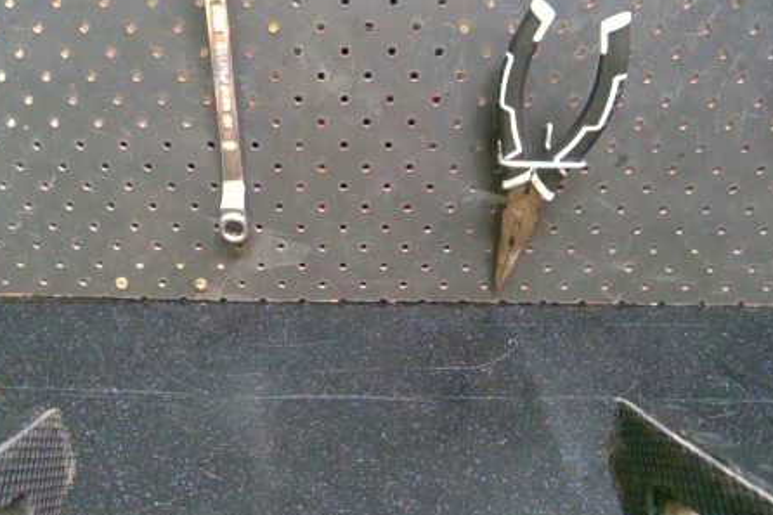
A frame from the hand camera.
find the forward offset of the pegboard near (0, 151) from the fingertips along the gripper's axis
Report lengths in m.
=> Estimated 0.234 m.
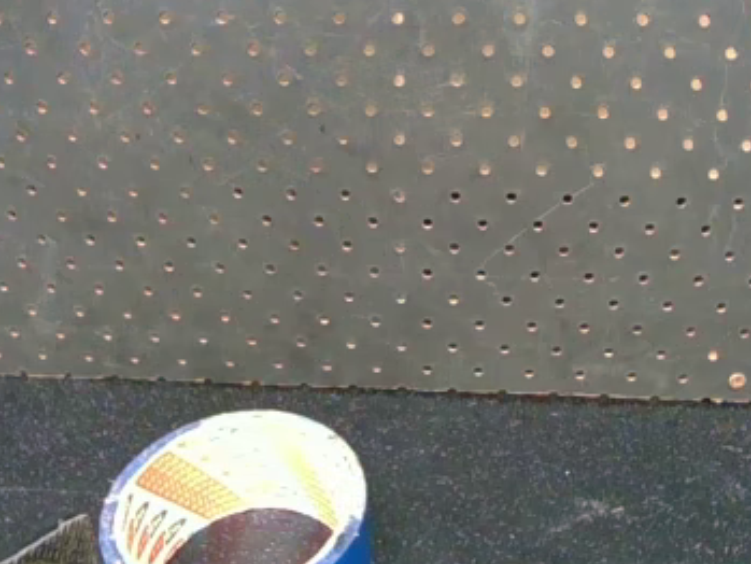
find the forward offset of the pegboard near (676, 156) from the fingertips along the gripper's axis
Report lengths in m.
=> Estimated 0.237 m.
